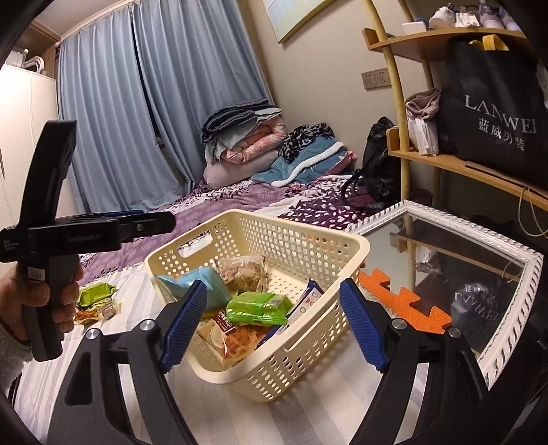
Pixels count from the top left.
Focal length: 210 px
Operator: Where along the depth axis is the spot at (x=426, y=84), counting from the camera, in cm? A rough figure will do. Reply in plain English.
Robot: In this image, the depth of the spot at (x=426, y=84) is roughly 47 centimetres.
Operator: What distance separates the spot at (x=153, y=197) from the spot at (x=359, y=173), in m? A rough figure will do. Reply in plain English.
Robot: The Euclidean distance from the spot at (x=153, y=197) to the spot at (x=359, y=173) measures 1.46 metres.
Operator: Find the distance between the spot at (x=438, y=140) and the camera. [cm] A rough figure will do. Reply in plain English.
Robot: From the viewpoint of this photo, the spot at (x=438, y=140) is 39 centimetres away.
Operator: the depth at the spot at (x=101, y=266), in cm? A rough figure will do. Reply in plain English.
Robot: The spot at (x=101, y=266) has a depth from the camera of 81 centimetres.
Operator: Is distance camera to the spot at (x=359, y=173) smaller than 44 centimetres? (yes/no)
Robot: No
